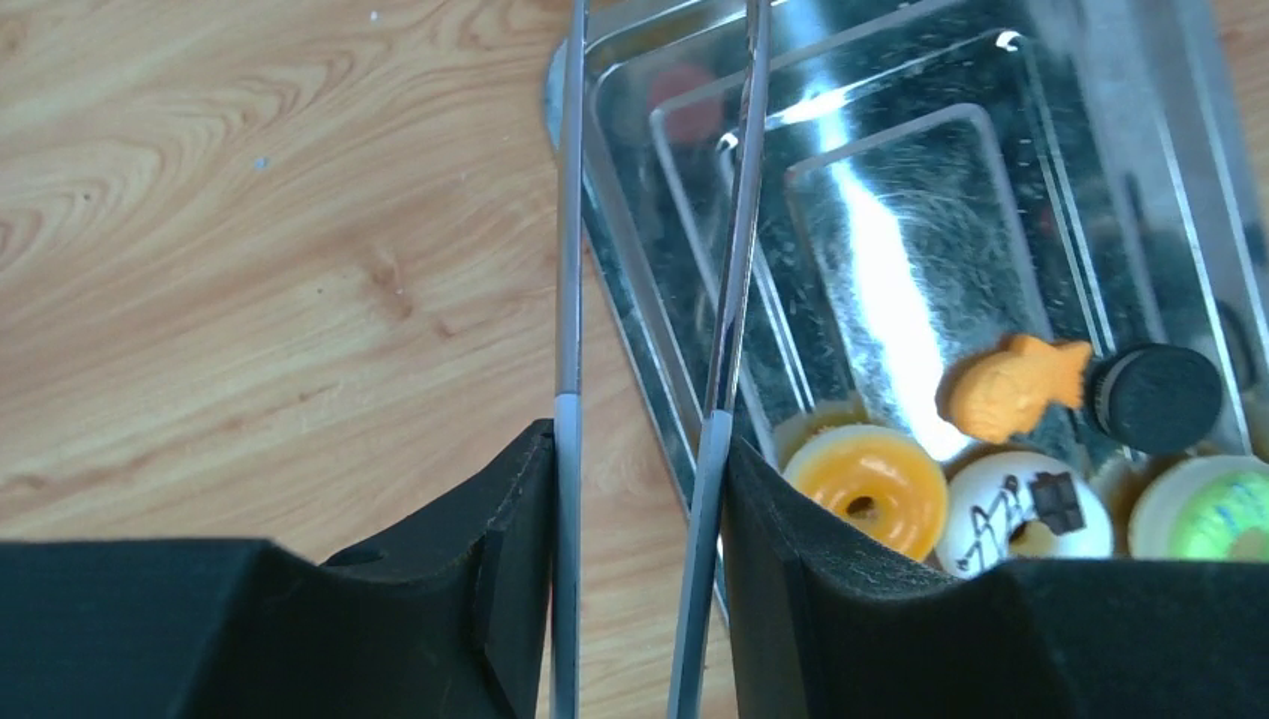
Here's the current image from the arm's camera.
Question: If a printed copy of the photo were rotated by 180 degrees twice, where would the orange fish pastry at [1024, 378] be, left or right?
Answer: right

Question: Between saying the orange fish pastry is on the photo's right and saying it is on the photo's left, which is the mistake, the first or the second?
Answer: the second

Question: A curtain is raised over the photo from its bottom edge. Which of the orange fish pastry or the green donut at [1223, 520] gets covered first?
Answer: the green donut

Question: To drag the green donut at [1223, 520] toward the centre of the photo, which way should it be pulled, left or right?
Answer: left

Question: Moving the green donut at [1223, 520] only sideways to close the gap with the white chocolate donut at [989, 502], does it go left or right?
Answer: left

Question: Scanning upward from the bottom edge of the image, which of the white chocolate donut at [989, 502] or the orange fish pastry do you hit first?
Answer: the white chocolate donut

